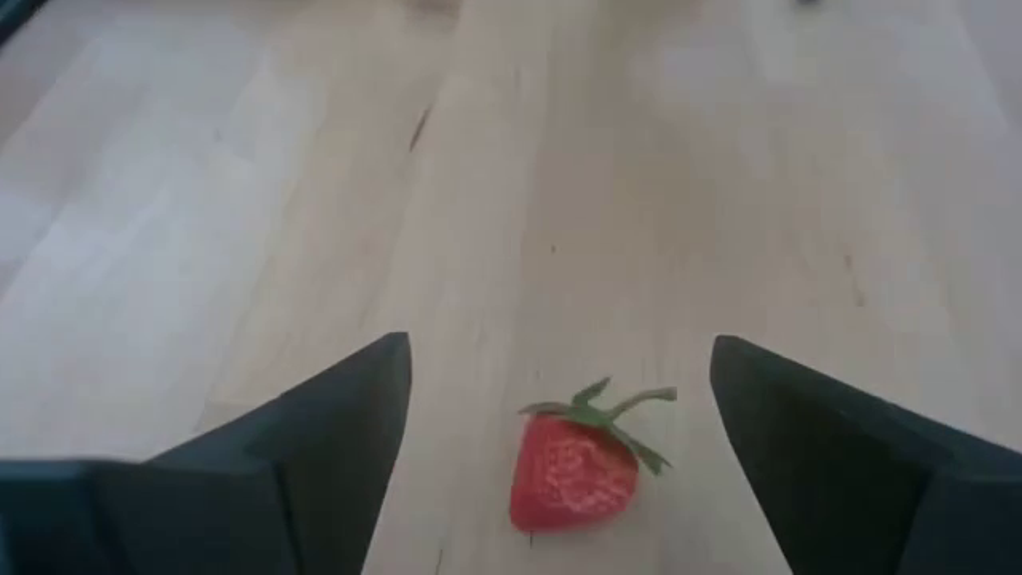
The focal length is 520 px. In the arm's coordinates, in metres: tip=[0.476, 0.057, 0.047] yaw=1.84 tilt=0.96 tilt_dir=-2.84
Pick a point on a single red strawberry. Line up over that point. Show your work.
Single red strawberry: pixel (570, 468)
Going straight down, the gripper lands at: (556, 422)
Gap right in the picture ≈ 0.003 m
Gap up in the picture ≈ -0.012 m
Picture right, in the arm's axes = (cos(yaw), sin(yaw)) = (cos(1.84), sin(1.84)) = (-0.266, 0.964)
Picture up, in the arm's axes = (-sin(yaw), cos(yaw)) = (-0.964, -0.266)
Move = gap right × picture right + gap up × picture up = 0.003 × (-0.266, 0.964) + (-0.012) × (-0.964, -0.266) = (0.011, 0.006) m
Goal = tip + move = (0.476, 0.057) + (0.011, 0.006) = (0.487, 0.063) m
Distance to move = √(0.011² + 0.006²) = 0.013 m
Lined up already (within 0.02 m)? 0.013 < 0.02, so yes
